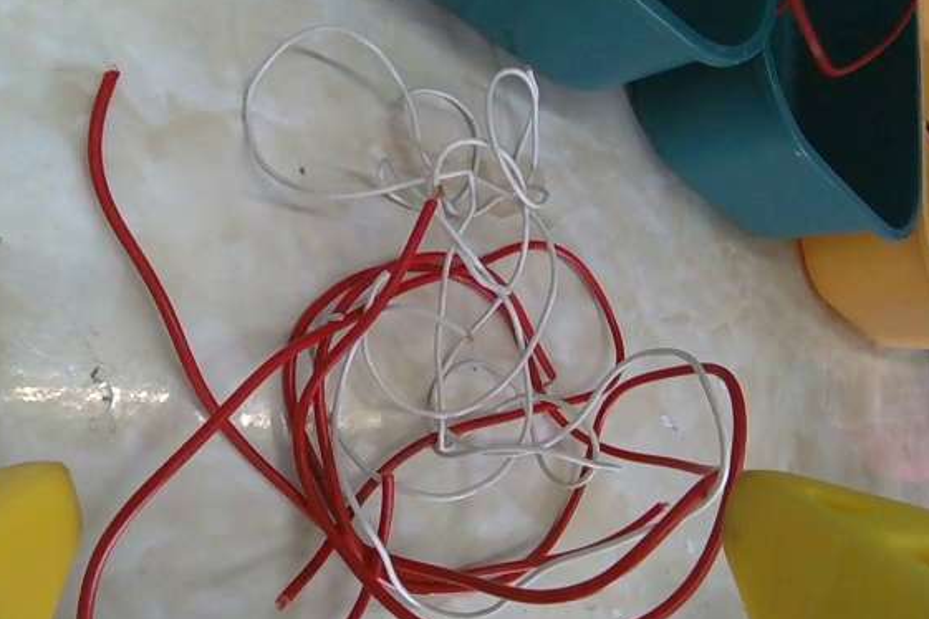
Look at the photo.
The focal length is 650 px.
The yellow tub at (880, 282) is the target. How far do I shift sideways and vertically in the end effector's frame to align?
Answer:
right by 25.6 centimetres, then down by 8.9 centimetres
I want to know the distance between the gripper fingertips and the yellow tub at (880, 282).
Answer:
36.0 centimetres
